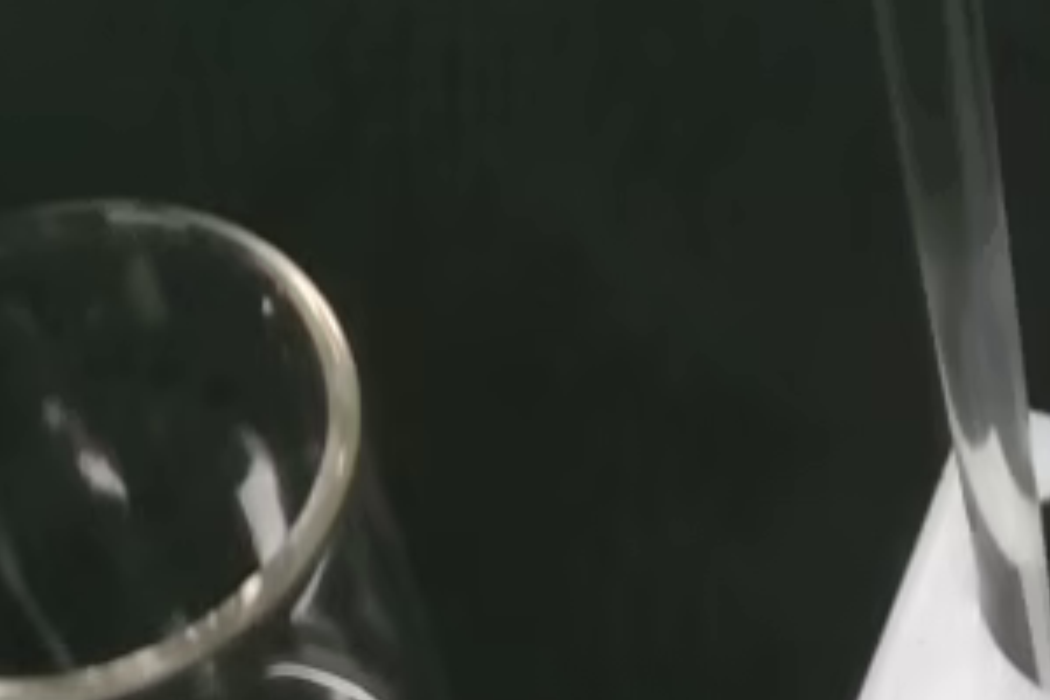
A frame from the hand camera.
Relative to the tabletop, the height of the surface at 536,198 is 0 millimeters.
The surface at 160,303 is 85 millimeters above the tabletop.
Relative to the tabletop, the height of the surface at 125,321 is 82 millimeters.
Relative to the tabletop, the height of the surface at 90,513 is 53 millimeters.
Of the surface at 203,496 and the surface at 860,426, the surface at 203,496 is higher.
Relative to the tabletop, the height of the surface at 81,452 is 62 millimeters.
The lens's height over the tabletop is 293 millimeters.
